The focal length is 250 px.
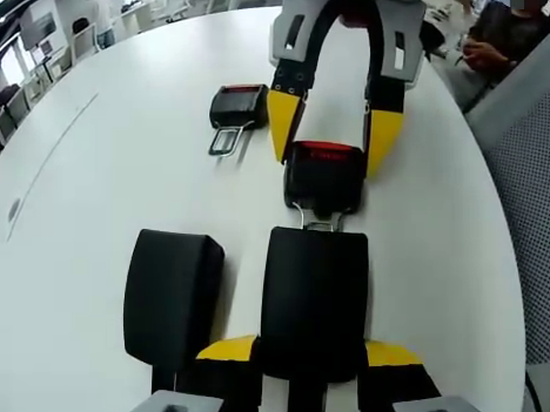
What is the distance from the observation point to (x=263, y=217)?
17.0cm

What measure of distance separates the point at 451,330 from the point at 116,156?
330 mm

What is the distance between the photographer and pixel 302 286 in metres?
0.11

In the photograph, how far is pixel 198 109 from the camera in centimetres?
24.4

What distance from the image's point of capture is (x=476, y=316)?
0.12 meters

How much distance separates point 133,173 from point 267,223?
0.465 feet

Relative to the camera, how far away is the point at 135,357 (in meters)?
0.11

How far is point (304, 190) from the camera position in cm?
15.3

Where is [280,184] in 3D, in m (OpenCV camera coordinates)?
(0.004, -0.016, 0.183)

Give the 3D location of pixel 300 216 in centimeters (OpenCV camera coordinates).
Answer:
(1.7, 0.7, 16.8)

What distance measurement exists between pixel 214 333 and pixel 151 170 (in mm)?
150

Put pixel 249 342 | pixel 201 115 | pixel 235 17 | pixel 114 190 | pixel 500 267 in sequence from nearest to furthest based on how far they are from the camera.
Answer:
pixel 249 342 → pixel 500 267 → pixel 114 190 → pixel 201 115 → pixel 235 17

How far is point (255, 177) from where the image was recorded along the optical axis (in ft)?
0.62

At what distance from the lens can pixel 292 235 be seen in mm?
127

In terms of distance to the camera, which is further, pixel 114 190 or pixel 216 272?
pixel 114 190

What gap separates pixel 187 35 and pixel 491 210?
0.58m

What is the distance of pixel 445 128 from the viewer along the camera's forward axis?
0.681ft

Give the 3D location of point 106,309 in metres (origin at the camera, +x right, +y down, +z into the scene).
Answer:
(-0.128, 0.073, 0.142)

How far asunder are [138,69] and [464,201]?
503 millimetres

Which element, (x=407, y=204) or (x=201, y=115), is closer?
(x=407, y=204)

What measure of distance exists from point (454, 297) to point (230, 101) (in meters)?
0.24

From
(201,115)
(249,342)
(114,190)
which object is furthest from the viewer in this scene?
(201,115)

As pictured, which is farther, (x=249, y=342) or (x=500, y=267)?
(x=500, y=267)
